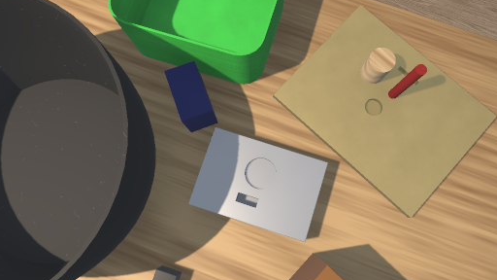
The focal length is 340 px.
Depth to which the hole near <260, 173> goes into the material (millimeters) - 3 mm
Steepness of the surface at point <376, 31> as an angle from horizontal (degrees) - 0 degrees
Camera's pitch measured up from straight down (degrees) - 12 degrees
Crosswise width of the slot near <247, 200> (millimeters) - 9 mm
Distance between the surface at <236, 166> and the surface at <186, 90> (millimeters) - 85 mm
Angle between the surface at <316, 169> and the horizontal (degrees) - 0 degrees
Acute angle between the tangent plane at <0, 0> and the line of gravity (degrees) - 1 degree
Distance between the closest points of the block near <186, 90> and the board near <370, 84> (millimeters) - 64 mm
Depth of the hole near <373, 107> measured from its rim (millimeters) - 5 mm
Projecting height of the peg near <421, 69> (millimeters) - 63 mm
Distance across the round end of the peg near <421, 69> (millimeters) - 10 mm
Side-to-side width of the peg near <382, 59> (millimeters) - 26 mm
